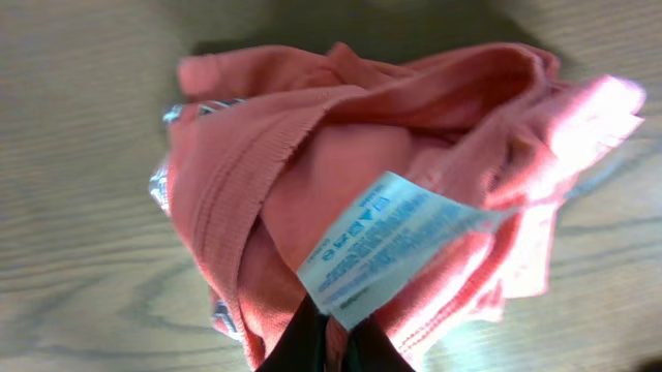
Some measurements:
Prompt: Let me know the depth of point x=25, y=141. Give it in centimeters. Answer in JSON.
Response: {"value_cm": 20.5}

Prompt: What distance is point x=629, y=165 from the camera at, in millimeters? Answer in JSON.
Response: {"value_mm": 232}

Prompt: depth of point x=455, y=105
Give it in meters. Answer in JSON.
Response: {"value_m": 0.188}

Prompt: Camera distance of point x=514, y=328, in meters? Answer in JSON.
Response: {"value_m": 0.263}

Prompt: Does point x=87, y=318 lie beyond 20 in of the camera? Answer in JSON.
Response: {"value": false}

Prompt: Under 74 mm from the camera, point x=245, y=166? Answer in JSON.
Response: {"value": false}

